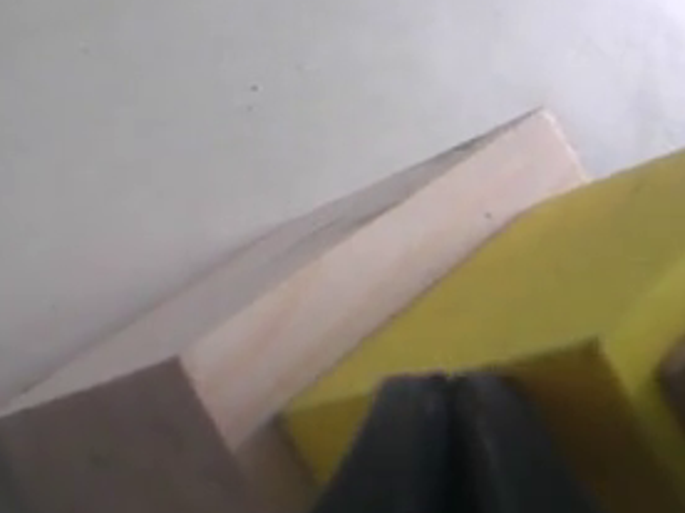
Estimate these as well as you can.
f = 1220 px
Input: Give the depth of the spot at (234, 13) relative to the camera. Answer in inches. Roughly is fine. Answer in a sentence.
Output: The spot at (234, 13) has a depth from the camera of 10 in.
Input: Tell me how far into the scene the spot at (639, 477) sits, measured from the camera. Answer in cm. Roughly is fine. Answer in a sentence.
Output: The distance between the lens and the spot at (639, 477) is 12 cm.
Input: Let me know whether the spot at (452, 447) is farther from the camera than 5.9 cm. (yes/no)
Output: Yes.
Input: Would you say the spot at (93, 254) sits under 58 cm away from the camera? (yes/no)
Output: Yes.
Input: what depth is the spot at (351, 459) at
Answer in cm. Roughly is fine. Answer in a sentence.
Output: The camera is separated from the spot at (351, 459) by 10 cm.
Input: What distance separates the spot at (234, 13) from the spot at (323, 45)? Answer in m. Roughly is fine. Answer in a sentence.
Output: Measured in 3D, the distance from the spot at (234, 13) to the spot at (323, 45) is 0.02 m.
